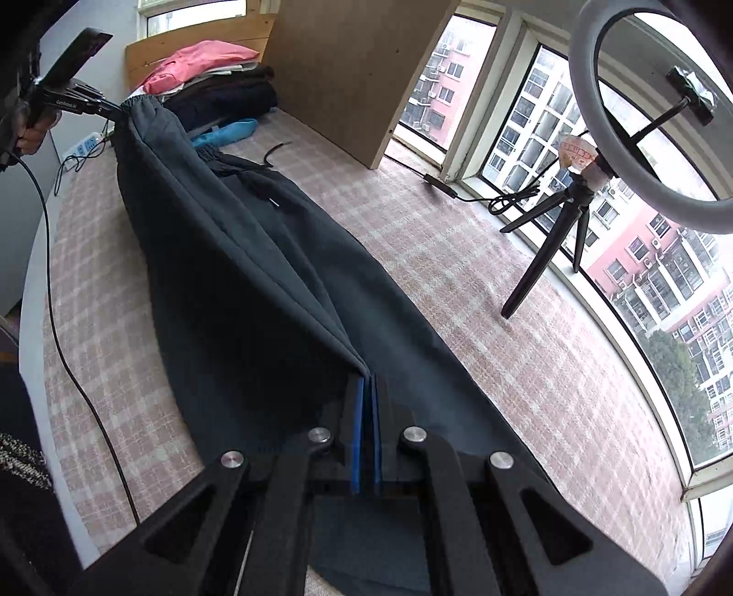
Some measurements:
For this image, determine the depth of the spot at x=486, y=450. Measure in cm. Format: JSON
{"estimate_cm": 21.8}
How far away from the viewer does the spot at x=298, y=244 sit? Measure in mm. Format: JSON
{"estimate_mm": 298}
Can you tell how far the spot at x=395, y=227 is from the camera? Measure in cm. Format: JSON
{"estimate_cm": 36.9}
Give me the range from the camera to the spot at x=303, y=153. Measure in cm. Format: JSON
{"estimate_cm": 43.6}
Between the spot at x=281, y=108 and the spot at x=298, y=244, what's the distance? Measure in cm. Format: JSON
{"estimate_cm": 48.8}
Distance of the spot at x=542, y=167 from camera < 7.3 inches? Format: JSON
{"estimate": false}
